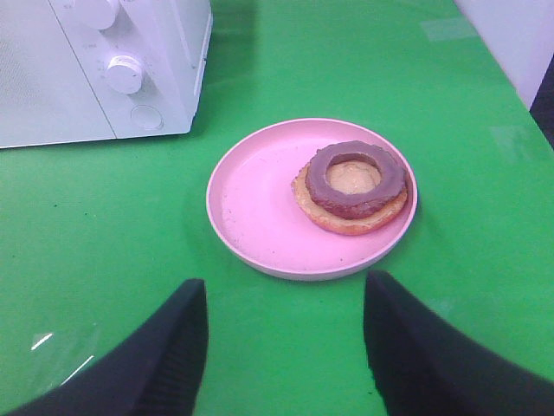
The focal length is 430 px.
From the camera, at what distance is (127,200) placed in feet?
1.62

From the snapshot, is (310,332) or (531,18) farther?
(531,18)

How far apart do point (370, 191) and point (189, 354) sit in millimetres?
335

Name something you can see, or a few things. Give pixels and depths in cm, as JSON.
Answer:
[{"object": "pink plate", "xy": [260, 217], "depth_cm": 45.3}]

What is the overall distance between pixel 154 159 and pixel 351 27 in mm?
382

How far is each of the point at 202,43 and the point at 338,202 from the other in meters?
0.34

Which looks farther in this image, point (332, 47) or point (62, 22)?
point (332, 47)

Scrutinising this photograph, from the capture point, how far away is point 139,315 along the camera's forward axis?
0.40 metres

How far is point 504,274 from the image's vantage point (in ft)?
1.31

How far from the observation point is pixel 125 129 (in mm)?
517

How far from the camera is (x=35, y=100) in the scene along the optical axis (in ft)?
1.60

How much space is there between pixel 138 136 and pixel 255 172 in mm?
155

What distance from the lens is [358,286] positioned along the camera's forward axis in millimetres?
404

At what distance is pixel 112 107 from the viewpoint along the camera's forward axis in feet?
1.61

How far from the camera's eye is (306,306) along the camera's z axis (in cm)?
39.6

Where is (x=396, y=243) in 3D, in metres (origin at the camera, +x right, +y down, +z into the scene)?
(0.109, 0.046, 0.398)

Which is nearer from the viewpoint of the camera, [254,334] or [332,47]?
[254,334]

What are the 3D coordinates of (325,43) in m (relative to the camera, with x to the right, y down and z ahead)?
(0.074, -0.228, 0.665)
